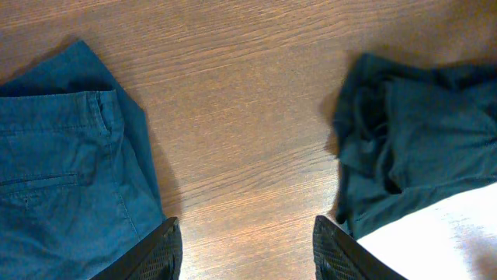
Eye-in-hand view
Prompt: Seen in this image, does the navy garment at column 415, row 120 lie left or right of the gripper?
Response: right

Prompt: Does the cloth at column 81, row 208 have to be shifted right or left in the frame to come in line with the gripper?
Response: right

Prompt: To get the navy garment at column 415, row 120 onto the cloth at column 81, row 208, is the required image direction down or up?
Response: down

